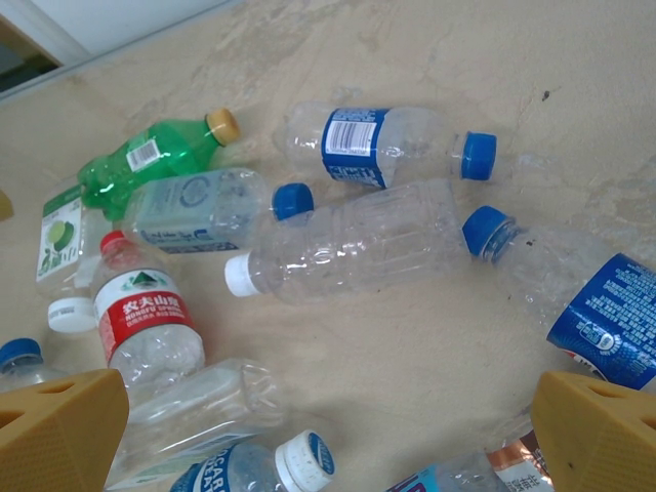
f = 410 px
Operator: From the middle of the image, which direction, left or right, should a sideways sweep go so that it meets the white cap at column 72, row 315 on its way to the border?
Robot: left
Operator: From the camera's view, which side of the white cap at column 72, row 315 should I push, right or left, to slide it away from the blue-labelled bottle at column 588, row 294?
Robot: right
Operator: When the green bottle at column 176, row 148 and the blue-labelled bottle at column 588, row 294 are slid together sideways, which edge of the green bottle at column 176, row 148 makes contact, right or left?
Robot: right
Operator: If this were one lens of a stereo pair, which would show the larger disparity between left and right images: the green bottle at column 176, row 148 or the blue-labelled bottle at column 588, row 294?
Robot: the blue-labelled bottle
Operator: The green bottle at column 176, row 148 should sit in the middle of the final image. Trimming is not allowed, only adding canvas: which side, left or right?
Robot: left
